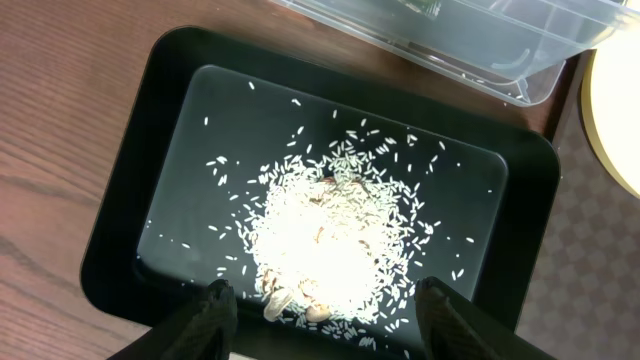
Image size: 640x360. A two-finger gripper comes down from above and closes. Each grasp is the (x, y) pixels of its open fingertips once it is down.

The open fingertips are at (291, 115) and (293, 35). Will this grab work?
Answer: Yes

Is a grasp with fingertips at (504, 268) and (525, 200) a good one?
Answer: No

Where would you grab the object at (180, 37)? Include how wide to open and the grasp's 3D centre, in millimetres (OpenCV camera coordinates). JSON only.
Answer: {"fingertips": [[352, 114], [364, 73]], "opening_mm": 31, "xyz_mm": [26, -62, 231]}

